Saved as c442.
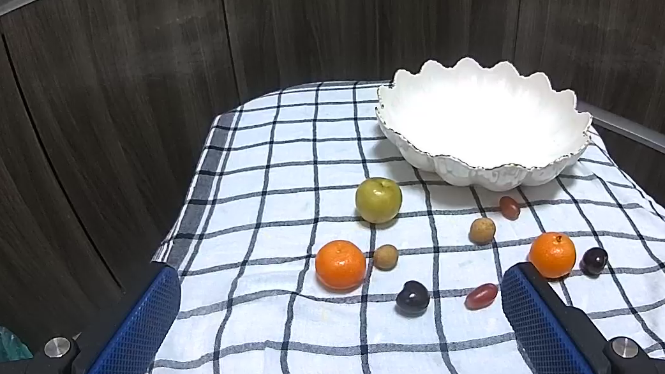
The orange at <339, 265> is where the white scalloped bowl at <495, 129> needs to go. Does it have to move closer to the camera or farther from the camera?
closer

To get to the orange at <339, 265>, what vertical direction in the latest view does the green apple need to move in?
down

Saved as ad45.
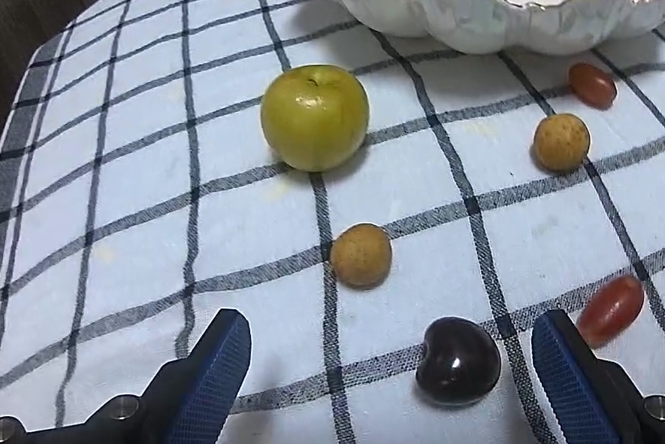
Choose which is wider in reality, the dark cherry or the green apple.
green apple

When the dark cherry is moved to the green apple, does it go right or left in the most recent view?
left

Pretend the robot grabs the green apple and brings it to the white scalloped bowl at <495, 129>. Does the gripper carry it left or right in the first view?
right

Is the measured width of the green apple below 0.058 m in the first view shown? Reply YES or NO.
YES

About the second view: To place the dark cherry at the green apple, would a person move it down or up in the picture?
up

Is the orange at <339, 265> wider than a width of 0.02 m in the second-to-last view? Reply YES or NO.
YES

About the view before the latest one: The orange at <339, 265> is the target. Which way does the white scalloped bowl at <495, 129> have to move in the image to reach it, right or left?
left

